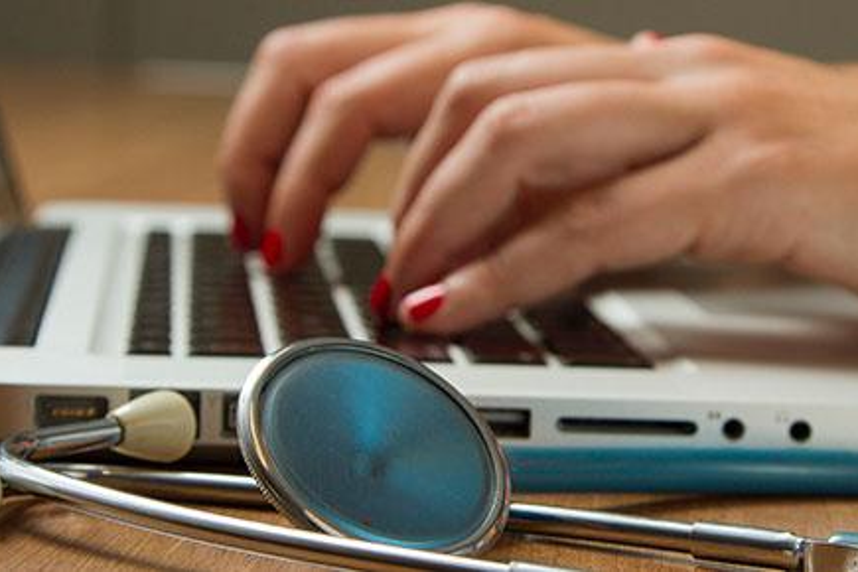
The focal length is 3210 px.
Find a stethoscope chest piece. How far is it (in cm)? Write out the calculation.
Pixel: (371, 448)
Opposite edges: (245, 387), (505, 513)
Size in pixels = sqrt((505 - 245)^2 + (513 - 387)^2) = 289 px
Physical size: about 4.5 cm
Depth = focal length * physical size / size in pixels = 3210 * 4.5 / 289 = 50.0 cm
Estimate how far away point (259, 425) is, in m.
0.491
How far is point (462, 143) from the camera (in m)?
0.659
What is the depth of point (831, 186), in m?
0.644
